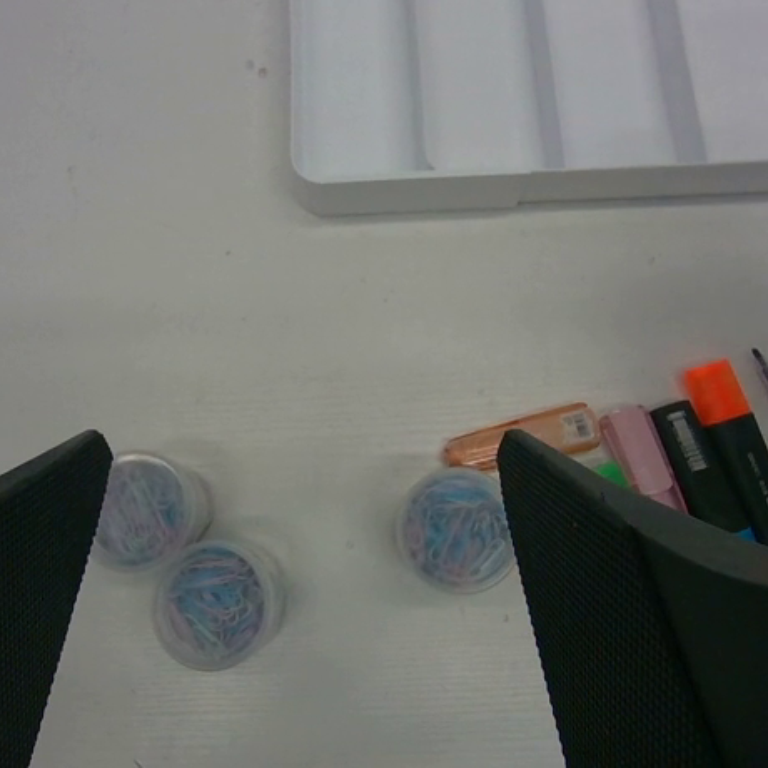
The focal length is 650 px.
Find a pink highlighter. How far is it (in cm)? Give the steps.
Position in the image: (630, 434)
Endpoints: (624, 471), (664, 454)
Size in the image = √((664 − 624)² + (471 − 454)²) = 43 px
Real size ≈ 2.4 cm
Distance = focal length × real size ÷ size in the image = 650 × 2.4 ÷ 43 = 36.3 cm
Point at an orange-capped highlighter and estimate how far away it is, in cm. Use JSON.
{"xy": [566, 429], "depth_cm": 35.3}
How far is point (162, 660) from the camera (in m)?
0.35
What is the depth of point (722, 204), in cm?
39.3
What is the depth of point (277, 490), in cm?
36.6
